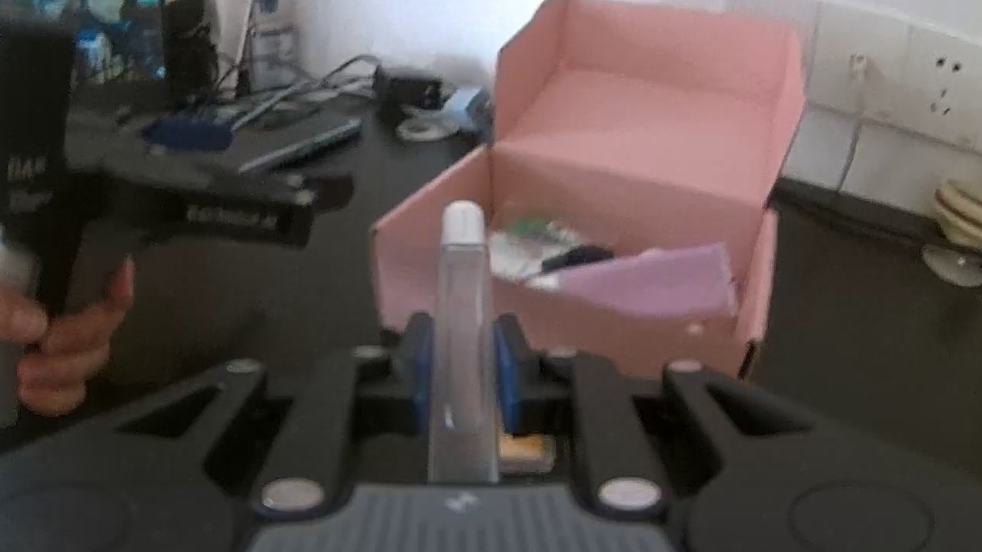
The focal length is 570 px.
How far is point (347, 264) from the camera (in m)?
0.338
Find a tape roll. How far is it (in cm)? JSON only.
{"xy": [416, 131], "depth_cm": 52.7}
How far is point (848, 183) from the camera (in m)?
0.414
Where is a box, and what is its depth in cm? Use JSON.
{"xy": [647, 124], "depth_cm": 34.4}
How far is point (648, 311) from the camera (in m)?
0.248
